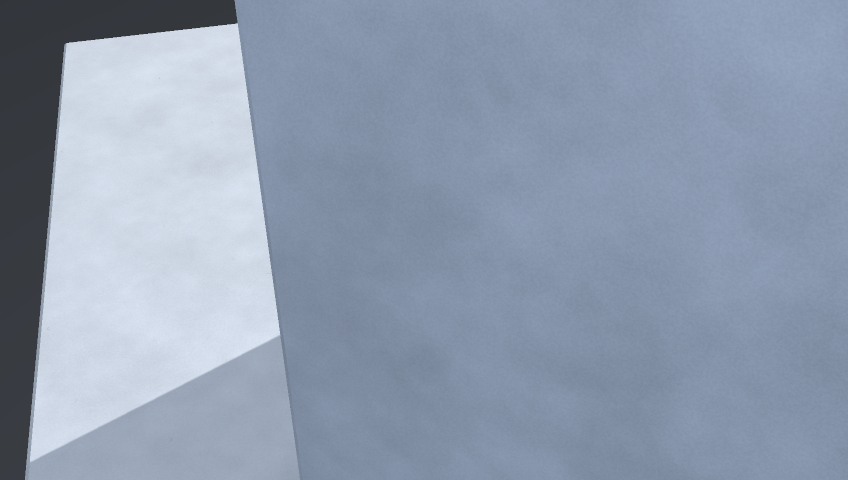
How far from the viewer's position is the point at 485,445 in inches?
16.49

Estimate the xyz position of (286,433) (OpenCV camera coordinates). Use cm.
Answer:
(-6.1, 8.6, 56.2)

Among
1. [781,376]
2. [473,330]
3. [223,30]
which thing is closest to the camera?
[781,376]

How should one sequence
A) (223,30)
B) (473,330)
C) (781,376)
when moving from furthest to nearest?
(223,30)
(473,330)
(781,376)

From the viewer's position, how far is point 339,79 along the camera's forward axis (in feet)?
1.18

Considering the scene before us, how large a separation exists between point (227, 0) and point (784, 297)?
250.4cm

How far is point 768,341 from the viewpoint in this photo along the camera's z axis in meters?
0.33

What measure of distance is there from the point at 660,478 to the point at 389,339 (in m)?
0.10

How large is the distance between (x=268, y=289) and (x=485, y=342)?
27.1 centimetres

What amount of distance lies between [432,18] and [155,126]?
469mm

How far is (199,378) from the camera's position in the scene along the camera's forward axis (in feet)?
1.94

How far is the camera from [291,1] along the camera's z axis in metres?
0.35

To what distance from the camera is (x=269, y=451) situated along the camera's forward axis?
1.818ft

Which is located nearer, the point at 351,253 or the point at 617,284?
the point at 617,284

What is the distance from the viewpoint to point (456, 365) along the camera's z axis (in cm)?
40.4

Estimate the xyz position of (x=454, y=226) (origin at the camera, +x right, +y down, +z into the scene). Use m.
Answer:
(0.009, -0.004, 0.369)

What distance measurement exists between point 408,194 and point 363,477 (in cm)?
13.9

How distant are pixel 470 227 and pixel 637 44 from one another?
0.09 meters

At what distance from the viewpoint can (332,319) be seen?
0.42m

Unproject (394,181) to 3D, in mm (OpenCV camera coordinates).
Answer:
(-9, -17, 371)

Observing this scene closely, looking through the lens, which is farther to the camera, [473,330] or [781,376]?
[473,330]

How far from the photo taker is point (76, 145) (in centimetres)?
75.6
